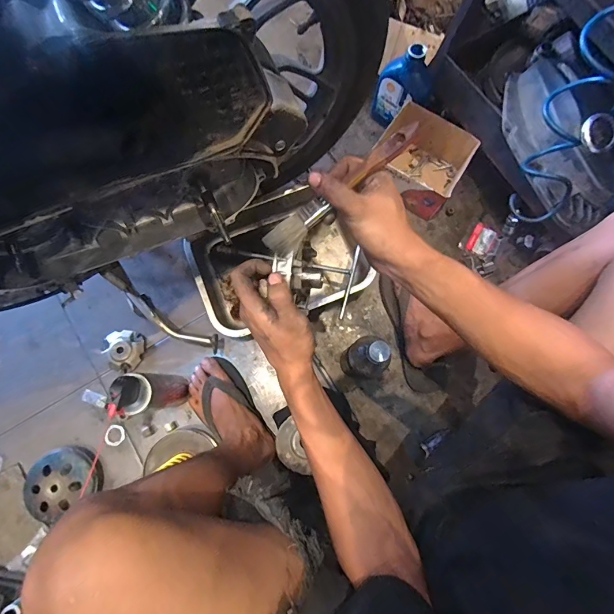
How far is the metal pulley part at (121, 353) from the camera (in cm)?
75.5
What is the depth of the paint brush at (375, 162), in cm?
36.0
